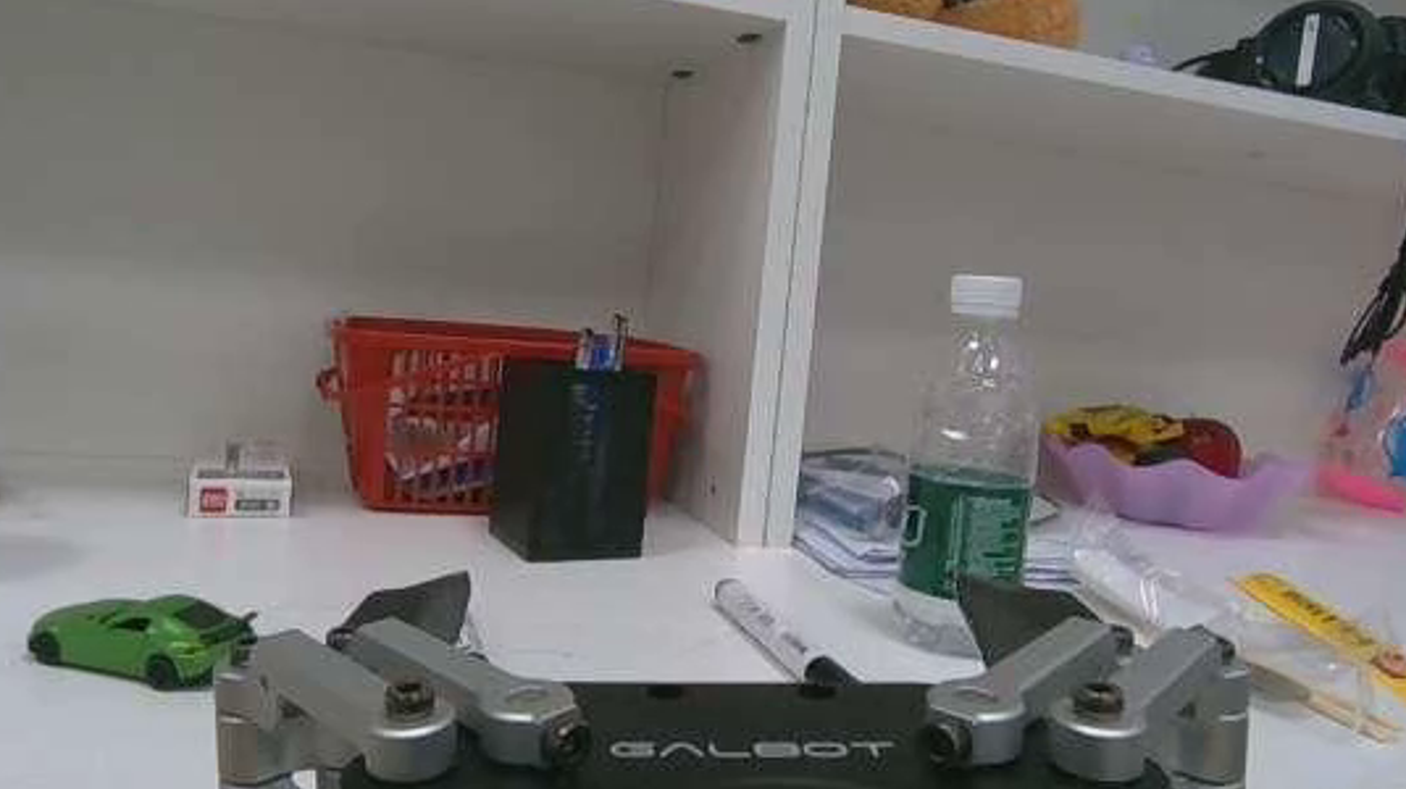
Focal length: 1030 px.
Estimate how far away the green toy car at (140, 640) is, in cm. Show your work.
Physical size ≈ 2.8 cm
Endpoints: (140, 600), (140, 677)
Apparent size = 677 − 600 = 77 px
Distance from the camera = focal length × physical size ÷ apparent size = 1030 × 2.8 ÷ 77 = 37.5 cm
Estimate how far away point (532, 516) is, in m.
0.574
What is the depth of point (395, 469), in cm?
65.3
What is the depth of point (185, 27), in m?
0.741
